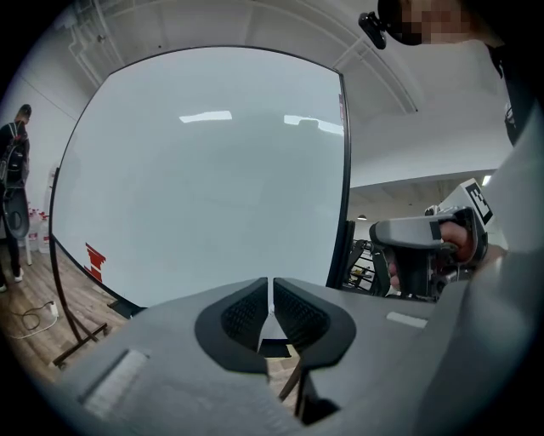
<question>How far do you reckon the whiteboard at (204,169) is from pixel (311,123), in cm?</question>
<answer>27.4cm</answer>
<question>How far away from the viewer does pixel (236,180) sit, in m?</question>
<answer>0.238m</answer>
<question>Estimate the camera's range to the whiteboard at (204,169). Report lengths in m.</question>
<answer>0.225m</answer>
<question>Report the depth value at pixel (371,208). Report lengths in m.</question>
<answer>4.299m</answer>
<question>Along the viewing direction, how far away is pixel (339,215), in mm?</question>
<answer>271mm</answer>
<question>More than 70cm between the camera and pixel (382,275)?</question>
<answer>yes</answer>
